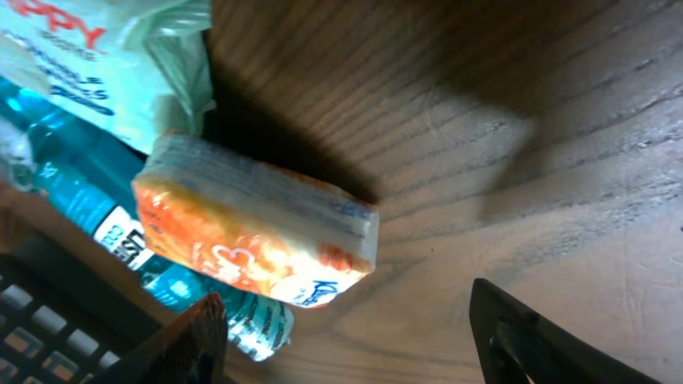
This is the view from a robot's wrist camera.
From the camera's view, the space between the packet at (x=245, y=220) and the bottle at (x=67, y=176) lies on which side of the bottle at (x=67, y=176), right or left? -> right
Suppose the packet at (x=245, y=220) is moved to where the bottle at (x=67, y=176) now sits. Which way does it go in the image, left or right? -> left
